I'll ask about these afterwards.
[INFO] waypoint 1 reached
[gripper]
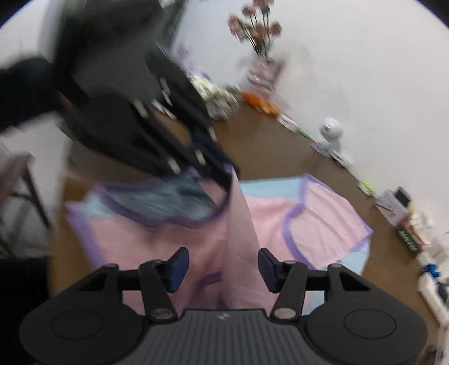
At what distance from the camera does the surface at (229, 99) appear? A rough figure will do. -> ~53 cm
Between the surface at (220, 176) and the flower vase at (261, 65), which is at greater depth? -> the flower vase at (261, 65)
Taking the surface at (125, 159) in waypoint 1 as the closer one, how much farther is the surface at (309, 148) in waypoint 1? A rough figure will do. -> ~50 cm
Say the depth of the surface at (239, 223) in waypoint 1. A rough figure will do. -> ~20 cm
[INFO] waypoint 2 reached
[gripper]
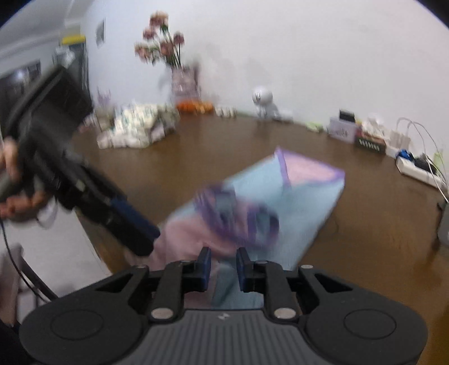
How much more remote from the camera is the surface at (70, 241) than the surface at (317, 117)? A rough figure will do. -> ~36 cm
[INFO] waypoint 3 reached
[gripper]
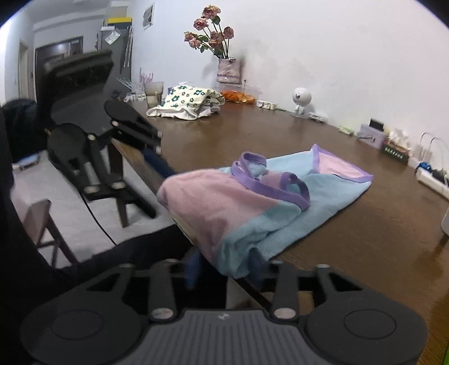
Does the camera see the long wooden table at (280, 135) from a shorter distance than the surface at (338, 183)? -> nope
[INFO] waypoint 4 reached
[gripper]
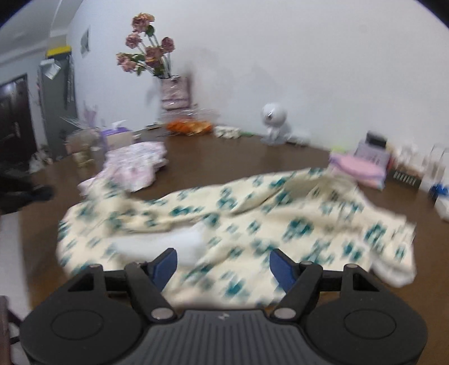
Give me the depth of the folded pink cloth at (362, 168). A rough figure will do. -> ~42 cm
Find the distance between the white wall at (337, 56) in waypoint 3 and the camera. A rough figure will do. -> ~61 cm
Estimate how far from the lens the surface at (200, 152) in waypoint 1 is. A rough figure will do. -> ~18 cm
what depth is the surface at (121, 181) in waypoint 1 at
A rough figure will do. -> ~26 cm
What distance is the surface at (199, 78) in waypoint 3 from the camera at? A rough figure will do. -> ~132 cm
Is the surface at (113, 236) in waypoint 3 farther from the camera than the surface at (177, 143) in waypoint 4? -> yep
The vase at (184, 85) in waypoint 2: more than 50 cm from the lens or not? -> yep
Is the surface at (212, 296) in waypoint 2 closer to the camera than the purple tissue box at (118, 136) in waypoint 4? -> yep
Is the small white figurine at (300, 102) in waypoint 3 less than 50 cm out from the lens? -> nope
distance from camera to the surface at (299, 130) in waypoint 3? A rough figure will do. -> ~58 cm
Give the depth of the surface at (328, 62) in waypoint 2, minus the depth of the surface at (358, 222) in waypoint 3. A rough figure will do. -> 34 cm
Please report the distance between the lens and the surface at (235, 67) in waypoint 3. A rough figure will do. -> ~97 cm
